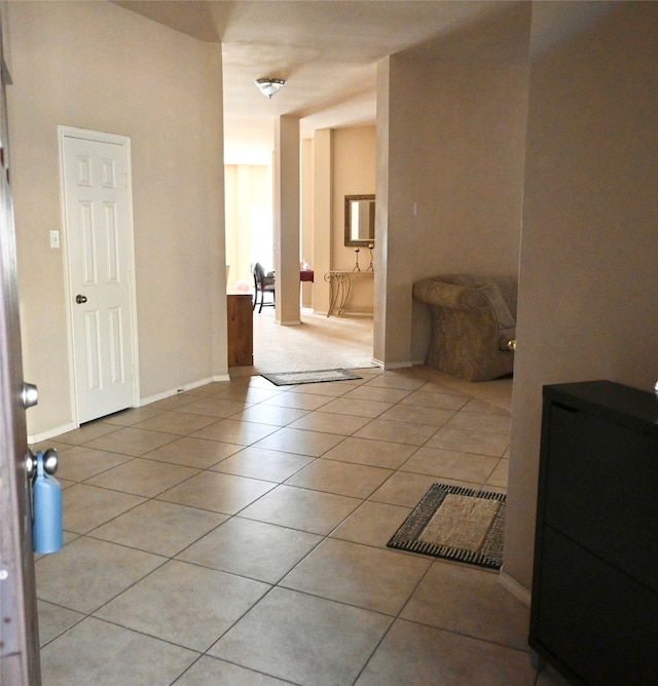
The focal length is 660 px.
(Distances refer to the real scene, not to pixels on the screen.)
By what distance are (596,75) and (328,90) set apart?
5.79m

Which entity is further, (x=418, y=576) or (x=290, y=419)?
(x=290, y=419)

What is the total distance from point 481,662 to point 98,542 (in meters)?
1.63

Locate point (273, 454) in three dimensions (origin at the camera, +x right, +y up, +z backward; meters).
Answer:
(-0.32, -0.66, -3.88)

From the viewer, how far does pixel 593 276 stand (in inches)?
76.5

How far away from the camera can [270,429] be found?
4.38m

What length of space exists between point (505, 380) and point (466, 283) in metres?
0.97

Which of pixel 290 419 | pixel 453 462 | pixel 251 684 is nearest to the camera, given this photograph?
pixel 251 684

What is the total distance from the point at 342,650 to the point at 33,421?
9.08ft

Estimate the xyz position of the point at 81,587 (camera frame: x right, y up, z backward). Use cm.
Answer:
(-91, -90, -242)

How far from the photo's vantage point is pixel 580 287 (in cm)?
200

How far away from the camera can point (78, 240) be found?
4316mm

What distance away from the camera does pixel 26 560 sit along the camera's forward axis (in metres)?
0.90

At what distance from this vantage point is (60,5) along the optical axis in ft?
13.3

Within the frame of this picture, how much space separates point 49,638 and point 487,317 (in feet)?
14.3

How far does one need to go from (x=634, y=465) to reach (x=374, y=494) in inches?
74.2

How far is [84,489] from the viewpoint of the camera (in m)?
3.34

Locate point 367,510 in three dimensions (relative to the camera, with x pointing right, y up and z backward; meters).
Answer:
(0.18, -0.79, -3.08)

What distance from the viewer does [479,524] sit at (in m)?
2.94

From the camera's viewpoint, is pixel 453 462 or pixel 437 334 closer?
pixel 453 462

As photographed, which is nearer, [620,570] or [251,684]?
[620,570]

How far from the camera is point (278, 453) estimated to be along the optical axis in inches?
153

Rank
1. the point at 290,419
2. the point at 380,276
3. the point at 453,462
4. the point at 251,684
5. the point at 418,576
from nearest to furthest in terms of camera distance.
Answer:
the point at 251,684, the point at 418,576, the point at 453,462, the point at 290,419, the point at 380,276
